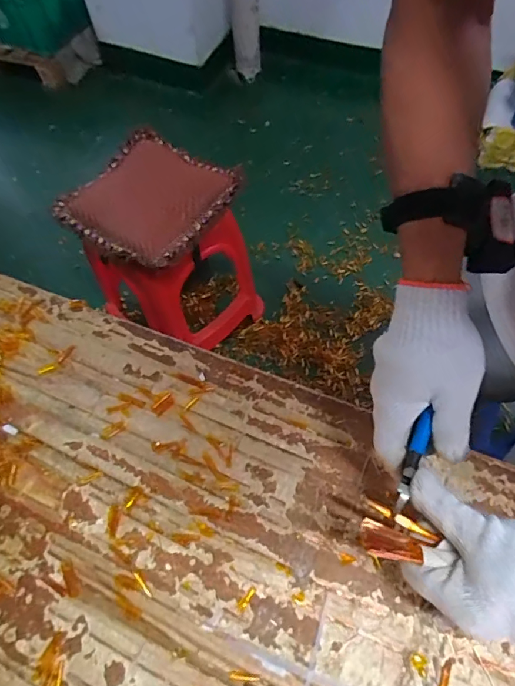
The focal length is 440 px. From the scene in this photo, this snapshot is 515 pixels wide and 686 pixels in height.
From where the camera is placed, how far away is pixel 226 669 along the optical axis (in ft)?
1.166

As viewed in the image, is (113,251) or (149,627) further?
(113,251)

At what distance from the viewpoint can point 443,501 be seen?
315 mm

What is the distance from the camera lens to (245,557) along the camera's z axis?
39.4 centimetres

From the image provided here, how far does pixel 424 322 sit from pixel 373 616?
0.249 m

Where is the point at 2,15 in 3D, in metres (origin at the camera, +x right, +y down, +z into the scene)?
(-1.091, -1.403, 1.902)

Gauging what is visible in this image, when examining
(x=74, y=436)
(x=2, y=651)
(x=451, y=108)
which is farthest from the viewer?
(x=74, y=436)

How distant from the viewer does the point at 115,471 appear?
437mm

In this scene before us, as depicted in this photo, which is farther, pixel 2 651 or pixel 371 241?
pixel 371 241

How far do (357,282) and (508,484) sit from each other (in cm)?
110.3

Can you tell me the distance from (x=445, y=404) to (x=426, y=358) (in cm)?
3.7

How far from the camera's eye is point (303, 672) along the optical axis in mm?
351

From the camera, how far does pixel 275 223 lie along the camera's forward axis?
5.223 ft

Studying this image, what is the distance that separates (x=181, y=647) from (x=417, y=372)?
29.2 centimetres

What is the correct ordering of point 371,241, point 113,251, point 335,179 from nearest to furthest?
1. point 113,251
2. point 371,241
3. point 335,179

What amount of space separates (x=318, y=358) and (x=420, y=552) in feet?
3.297

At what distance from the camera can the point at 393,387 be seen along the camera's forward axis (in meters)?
0.322

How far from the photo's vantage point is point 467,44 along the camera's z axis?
1.028 ft

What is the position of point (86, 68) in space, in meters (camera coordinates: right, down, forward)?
(-0.845, -1.355, 2.191)

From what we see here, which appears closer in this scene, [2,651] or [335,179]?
[2,651]

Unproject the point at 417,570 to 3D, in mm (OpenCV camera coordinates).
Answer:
(111, 159, 310)

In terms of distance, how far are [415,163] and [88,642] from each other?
0.465 meters

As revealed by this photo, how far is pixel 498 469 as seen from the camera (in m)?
0.417
